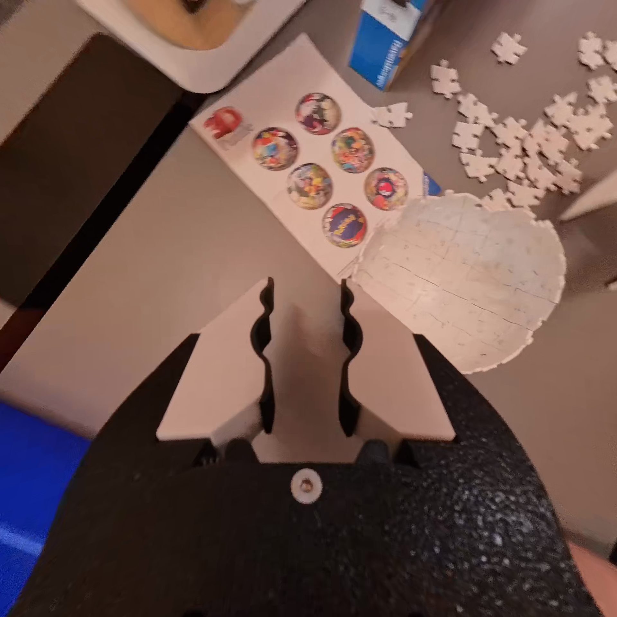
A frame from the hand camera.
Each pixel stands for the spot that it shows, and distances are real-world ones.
How far from the spot at pixel (546, 51) is the spot at pixel (275, 391)? Answer in a sentence.
I get 47.4 cm.

Length of the straight line joining the spot at pixel (134, 98) and the spot at pixel (103, 305)? Answer in a sentence.
They're about 19.4 cm apart.

How much farther into the scene does the spot at pixel (575, 28) lie than the spot at pixel (134, 98)? Tell me briefly.
Approximately 5.4 cm.

